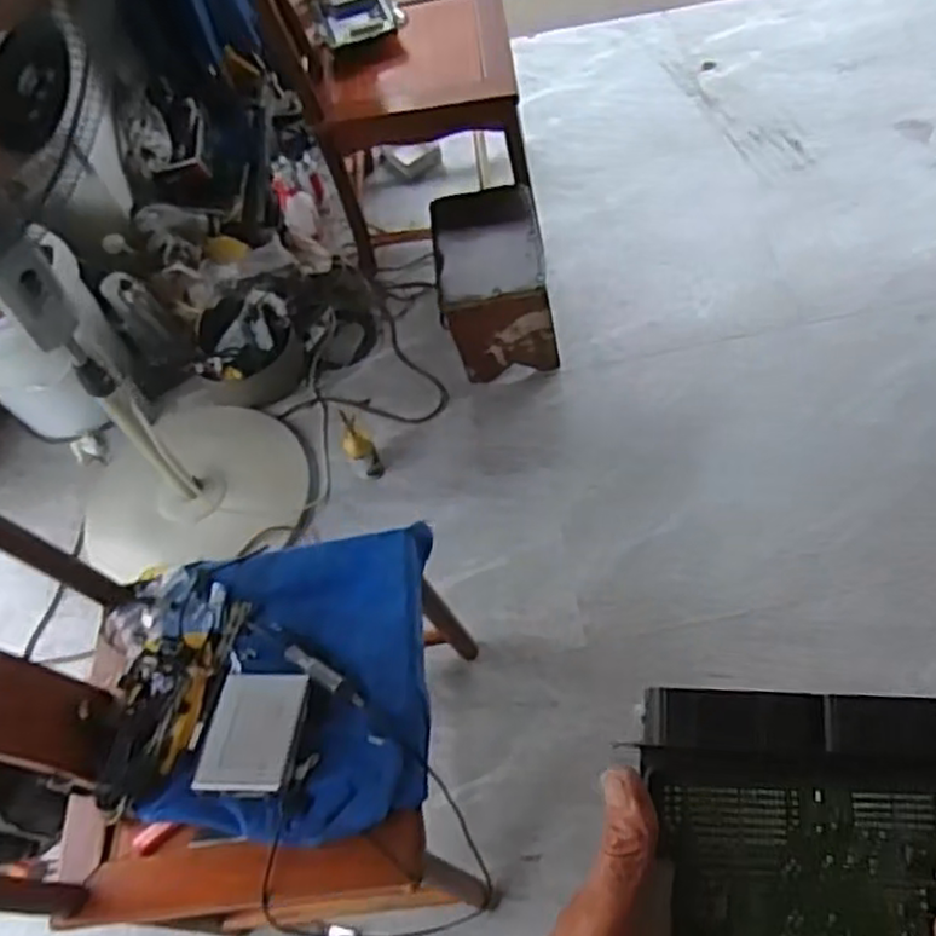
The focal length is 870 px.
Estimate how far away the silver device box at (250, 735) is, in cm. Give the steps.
Edge pixels: (267, 674), (237, 796)
Physical size ≈ 14.5 cm
Size in the image = √((267 − 237)² + (796 − 674)²) = 126 px
Depth = focal length × physical size ÷ size in the image = 870 × 14.5 ÷ 126 = 100.1 cm
